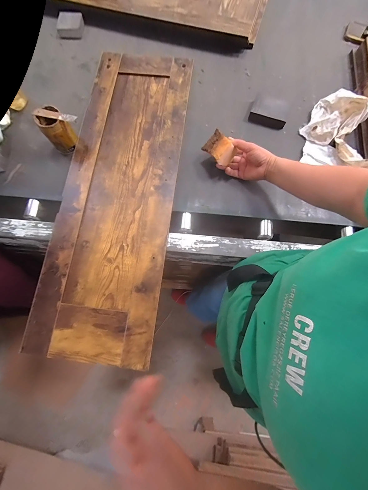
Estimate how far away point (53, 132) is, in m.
0.49
